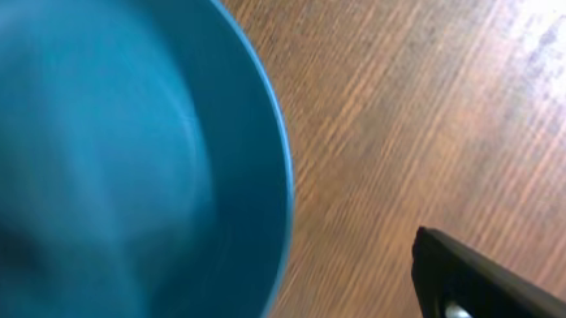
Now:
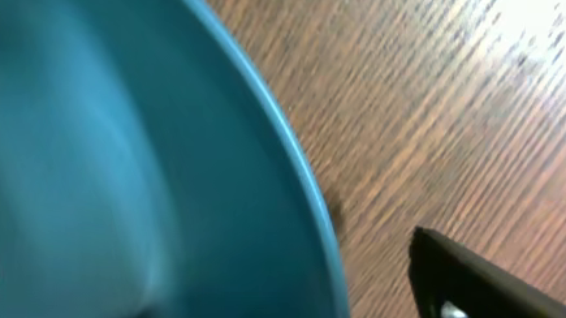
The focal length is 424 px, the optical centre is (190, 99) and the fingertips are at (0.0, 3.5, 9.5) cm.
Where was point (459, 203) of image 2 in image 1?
[387, 138]
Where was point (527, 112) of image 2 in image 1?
[420, 76]
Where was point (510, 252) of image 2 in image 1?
[425, 171]
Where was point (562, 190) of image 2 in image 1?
[452, 126]
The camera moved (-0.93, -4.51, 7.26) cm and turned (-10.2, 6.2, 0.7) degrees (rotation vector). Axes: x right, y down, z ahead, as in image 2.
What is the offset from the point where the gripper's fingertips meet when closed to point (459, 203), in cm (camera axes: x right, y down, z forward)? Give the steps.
Same point in image 1: (387, 138)
Lens distortion: small
Without the rotation = (387, 138) rotated by (10.2, -6.2, -0.7) degrees = (334, 60)
Disparity in y = 60 - 203 = -143 px
Pixels from centre = 60 - 99 = -39 px
Depth = (focal length * move down - pixels from centre * move ahead) / disparity = (424 * (-4.51) - (-39) * 7.26) / (-143) = (-1912.24 - (-283.14)) / (-143) = -1629.1 / (-143) = 11.4 cm
Right of the camera = (x - centre x) * depth / focal length = (459 - 190) * 11.4 / 424 = 7.2 cm
Down from the camera = (y - centre y) * depth / focal length = (203 - 99) * 11.4 / 424 = 2.8 cm
Offset = (right, down, depth) - fingertips = (7.2, 2.8, 11.4) - (0.0, 3.5, 9.5) = (7.2, -0.7, 1.9) cm
Would the fingertips close on that exact spot? no
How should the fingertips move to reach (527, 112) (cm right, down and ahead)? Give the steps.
Same point in image 1: (420, 76)
Lens distortion: small
Without the rotation = (420, 76) rotated by (10.2, -6.2, -0.7) degrees = (368, -1)
Disparity in x = 368 - 527 = -159 px
Pixels from centre = 368 - 190 = 178 px
Depth = (focal length * move right - pixels from centre * move ahead) / disparity = (424 * (-0.93) - 178 * 7.26) / (-159) = (-394.32 - 1292.28) / (-159) = -1686.6 / (-159) = 10.6 cm
Right of the camera: about 8.6 cm
Down from the camera: about 0.3 cm
Offset = (right, down, depth) - fingertips = (8.6, 0.3, 10.6) - (0.0, 3.5, 9.5) = (8.6, -3.2, 1.1) cm
Would the fingertips close on that exact spot? no
